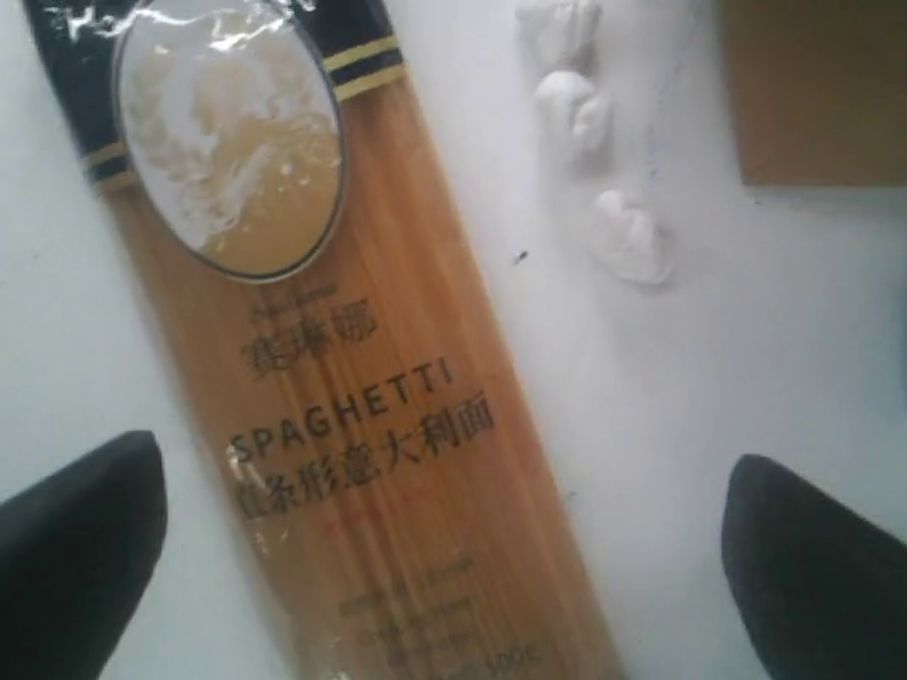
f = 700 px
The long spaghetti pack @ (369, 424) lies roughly 6 centimeters from the fingertips.
